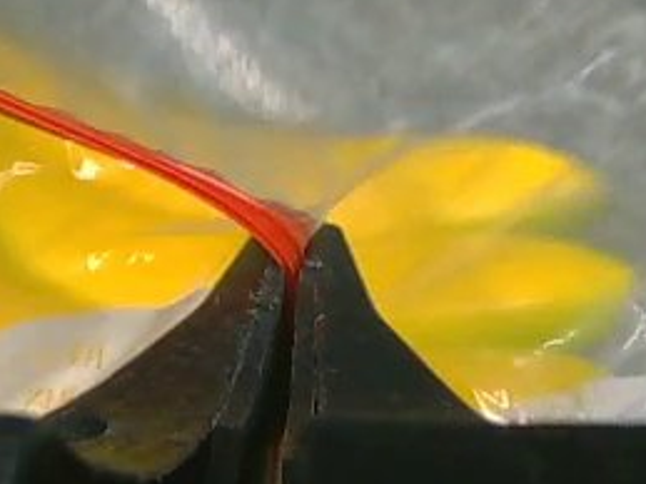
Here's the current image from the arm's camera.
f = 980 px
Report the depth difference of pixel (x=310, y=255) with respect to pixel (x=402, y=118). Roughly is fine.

-29 cm.

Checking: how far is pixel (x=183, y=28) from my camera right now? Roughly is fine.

42 cm.

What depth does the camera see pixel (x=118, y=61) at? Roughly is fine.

41 cm.

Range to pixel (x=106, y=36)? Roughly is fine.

41 cm.

